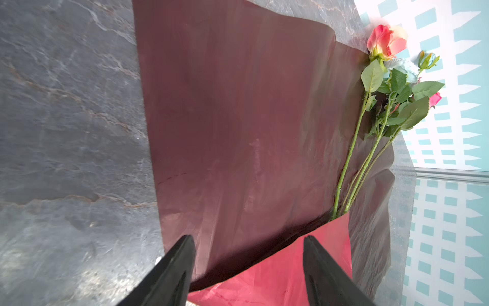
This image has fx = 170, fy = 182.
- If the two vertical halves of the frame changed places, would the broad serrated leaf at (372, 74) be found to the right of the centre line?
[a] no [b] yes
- a
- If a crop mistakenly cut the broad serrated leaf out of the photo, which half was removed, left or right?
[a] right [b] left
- a
